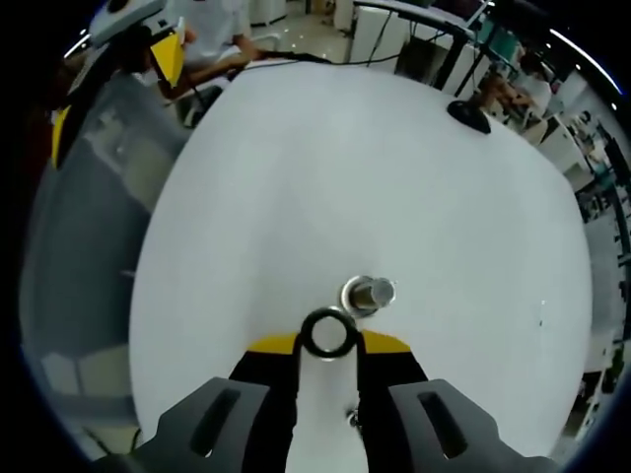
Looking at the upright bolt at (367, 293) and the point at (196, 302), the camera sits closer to the upright bolt at (367, 293).
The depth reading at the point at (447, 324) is 17.4 centimeters.
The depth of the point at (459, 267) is 19.4 centimeters.
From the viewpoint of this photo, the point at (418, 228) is 20.4 centimeters away.
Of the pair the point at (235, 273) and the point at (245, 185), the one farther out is the point at (245, 185).
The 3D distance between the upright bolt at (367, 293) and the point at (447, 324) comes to 12.4 centimeters.
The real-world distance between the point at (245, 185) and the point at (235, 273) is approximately 9.3 centimeters.
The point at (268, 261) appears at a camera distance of 18.5 centimeters.
